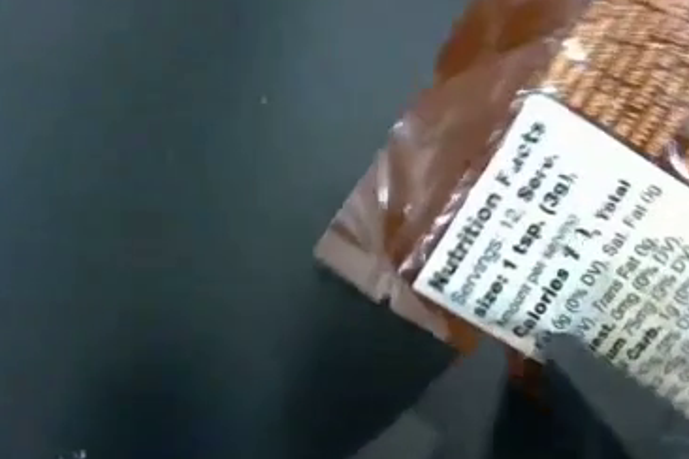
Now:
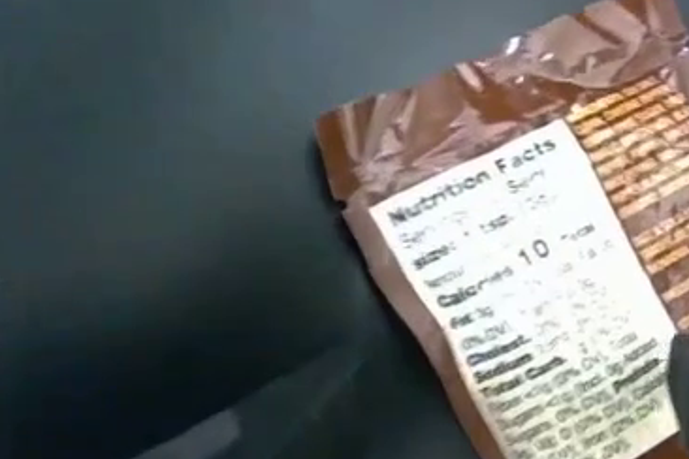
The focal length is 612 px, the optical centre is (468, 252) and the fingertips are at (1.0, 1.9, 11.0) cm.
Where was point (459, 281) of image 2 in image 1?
[524, 307]
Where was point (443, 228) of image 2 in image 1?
[484, 269]
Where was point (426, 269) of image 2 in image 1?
[490, 312]
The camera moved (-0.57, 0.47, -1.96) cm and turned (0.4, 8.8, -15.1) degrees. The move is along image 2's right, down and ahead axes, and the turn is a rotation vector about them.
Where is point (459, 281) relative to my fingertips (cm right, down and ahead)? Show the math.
Same point in image 1: (524, 307)
Lens distortion: small
Corrected for the turn = (524, 307) rotated by (-0.4, -8.8, 15.1) degrees = (414, 312)
Shift in x = 414 - 459 = -45 px
Pixels from centre = 414 - 468 = -54 px
Depth = (focal length · move right - pixels from centre · move ahead) / shift = (612 · (-0.57) - (-54) · (-1.96)) / (-45) = (-348.84 - 105.84) / (-45) = -454.68 / (-45) = 10.1 cm
Right of the camera = (x - centre x) · depth / focal length = (459 - 468) · 10.1 / 612 = -0.1 cm
Down from the camera = (y - centre y) · depth / focal length = (281 - 252) · 10.1 / 612 = 0.5 cm
From the fingertips = (right, down, depth) - fingertips = (-0.1, 0.5, 10.1) - (1.0, 1.9, 11.0) = (-1.1, -1.4, -0.9) cm
Between the fingers? maybe
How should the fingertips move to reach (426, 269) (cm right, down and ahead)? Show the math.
Same point in image 1: (490, 312)
Lens distortion: small
Corrected for the turn = (490, 312) rotated by (-0.4, -8.8, 15.1) degrees = (380, 308)
Shift in x = 380 - 426 = -46 px
Pixels from centre = 380 - 468 = -88 px
Depth = (focal length · move right - pixels from centre · move ahead) / shift = (612 · (-0.57) - (-88) · (-1.96)) / (-46) = (-348.84 - 172.48) / (-46) = -521.32 / (-46) = 11.3 cm
Right of the camera = (x - centre x) · depth / focal length = (426 - 468) · 11.3 / 612 = -0.8 cm
Down from the camera = (y - centre y) · depth / focal length = (269 - 252) · 11.3 / 612 = 0.3 cm
From the fingertips = (right, down, depth) - fingertips = (-0.8, 0.3, 11.3) - (1.0, 1.9, 11.0) = (-1.8, -1.6, 0.3) cm
Between the fingers? maybe
